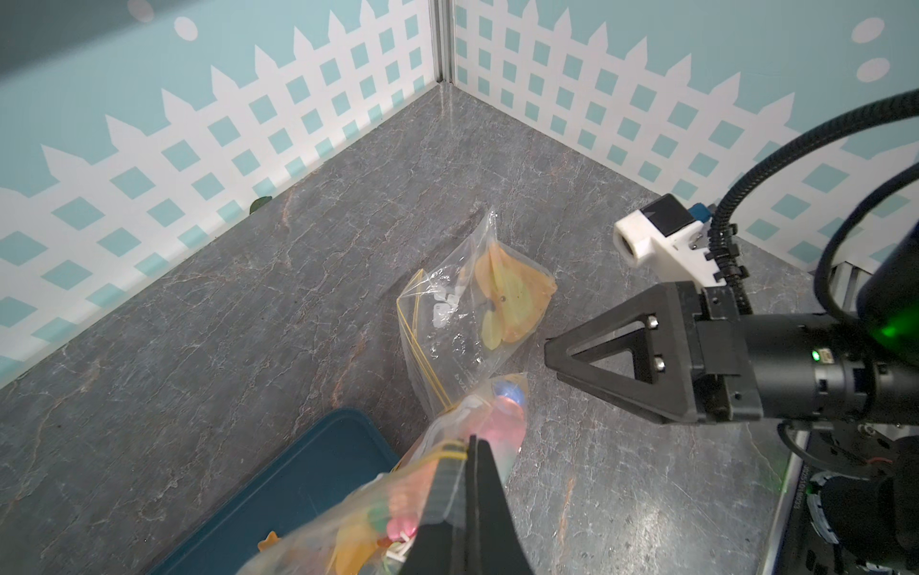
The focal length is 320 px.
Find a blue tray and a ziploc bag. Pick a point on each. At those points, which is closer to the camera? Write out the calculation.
Blue tray: pixel (340, 454), depth: about 32.7 cm
Ziploc bag: pixel (470, 308), depth: about 41.3 cm
Compare the depths: 32.7 < 41.3
Closer: blue tray
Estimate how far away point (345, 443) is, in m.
0.332
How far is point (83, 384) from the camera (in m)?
0.364
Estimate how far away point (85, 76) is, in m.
0.323
